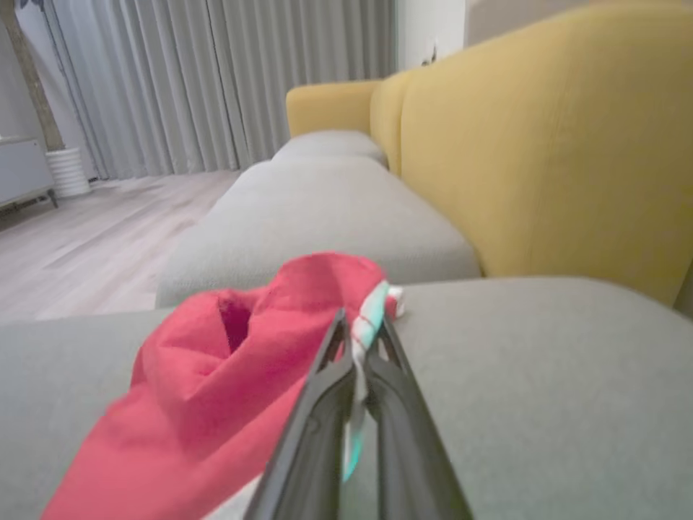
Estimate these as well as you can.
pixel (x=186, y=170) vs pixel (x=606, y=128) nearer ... pixel (x=606, y=128)
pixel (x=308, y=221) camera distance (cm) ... 67.9
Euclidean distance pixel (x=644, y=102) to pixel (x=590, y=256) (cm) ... 20.9
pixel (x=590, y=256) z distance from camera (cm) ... 51.6
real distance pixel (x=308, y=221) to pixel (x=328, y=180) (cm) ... 34.4
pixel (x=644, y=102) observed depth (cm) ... 43.4
